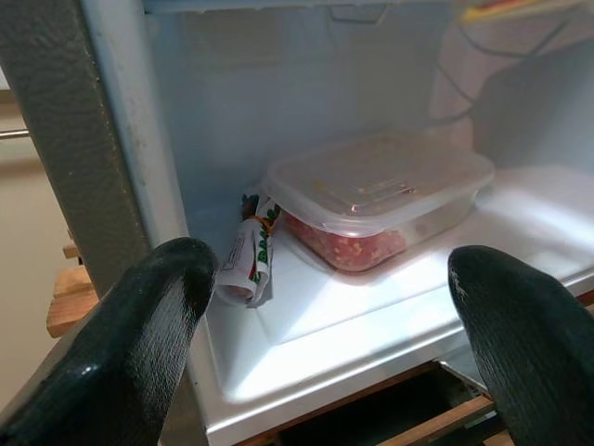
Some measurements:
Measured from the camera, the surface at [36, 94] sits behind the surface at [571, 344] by 1.6 inches.
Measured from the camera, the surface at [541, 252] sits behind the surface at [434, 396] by 2.5 inches.
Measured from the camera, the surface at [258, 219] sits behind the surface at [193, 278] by 9.4 inches.
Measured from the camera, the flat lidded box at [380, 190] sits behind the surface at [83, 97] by 8.1 inches.
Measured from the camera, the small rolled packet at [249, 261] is 11.1 inches away.
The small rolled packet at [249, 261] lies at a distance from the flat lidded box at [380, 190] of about 4.8 inches.
